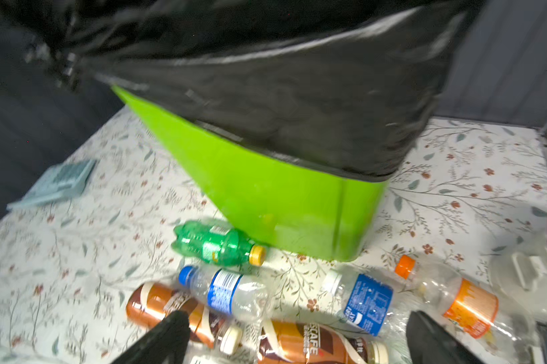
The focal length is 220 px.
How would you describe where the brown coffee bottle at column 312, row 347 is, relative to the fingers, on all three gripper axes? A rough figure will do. right: 2 centimeters; down: 19 centimeters; forward: 10 centimeters
